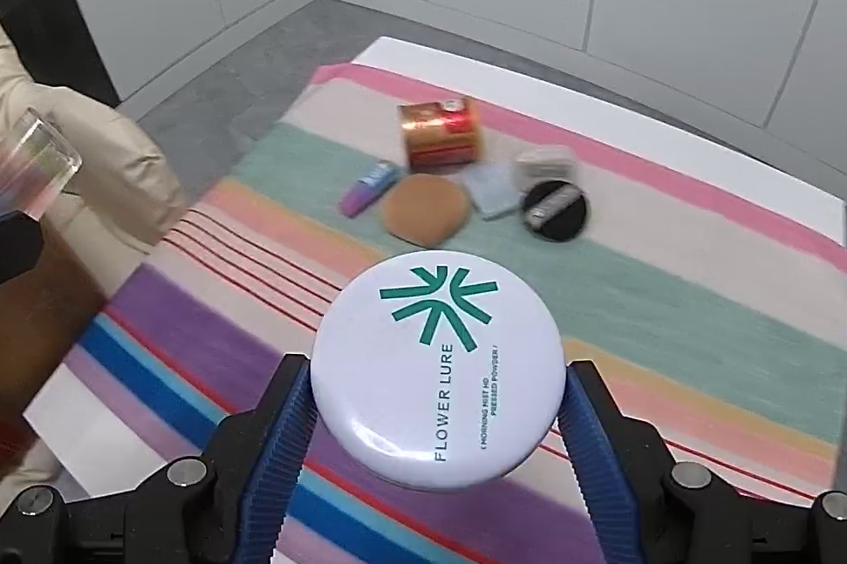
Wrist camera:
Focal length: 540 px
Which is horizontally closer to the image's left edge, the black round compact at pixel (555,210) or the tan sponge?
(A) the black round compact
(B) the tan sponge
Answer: B
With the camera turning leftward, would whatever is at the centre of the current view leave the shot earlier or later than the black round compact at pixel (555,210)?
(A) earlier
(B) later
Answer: B
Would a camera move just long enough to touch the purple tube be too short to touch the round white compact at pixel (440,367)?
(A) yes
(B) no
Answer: B
